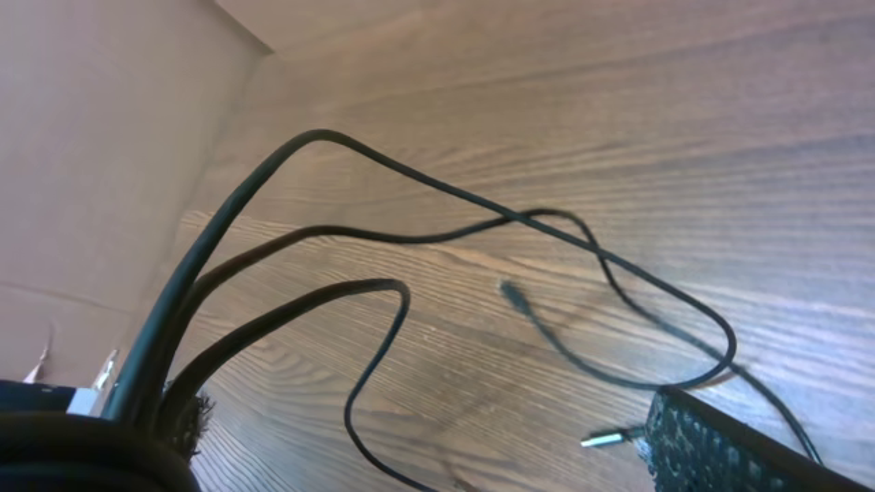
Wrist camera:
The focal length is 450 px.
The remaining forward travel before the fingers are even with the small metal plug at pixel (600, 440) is 0.157 metres.
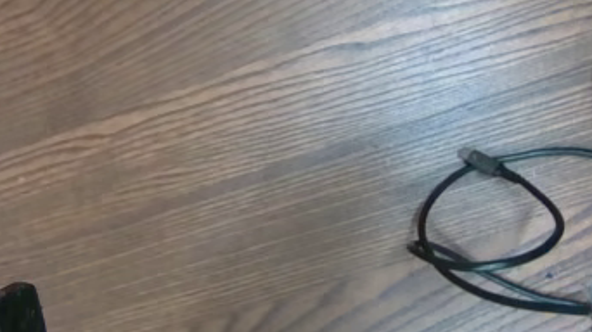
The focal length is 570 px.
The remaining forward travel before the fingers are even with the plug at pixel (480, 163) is 0.261 metres.
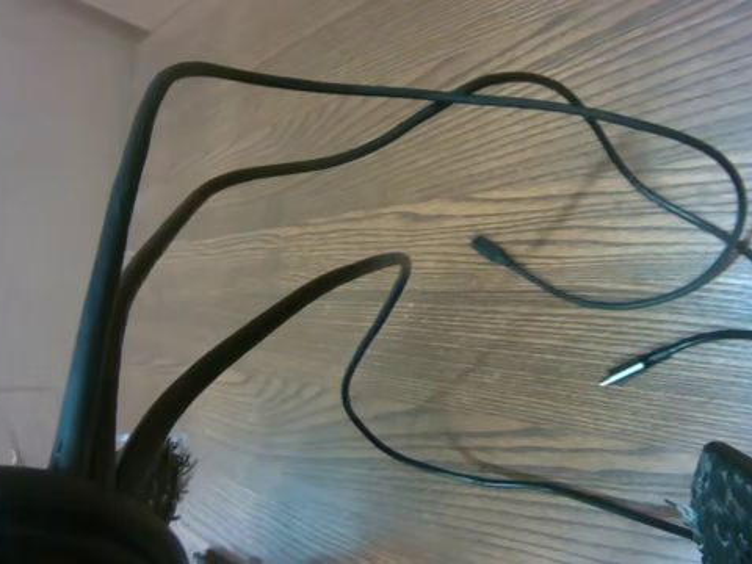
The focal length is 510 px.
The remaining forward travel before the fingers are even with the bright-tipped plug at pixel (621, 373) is 0.182 metres.
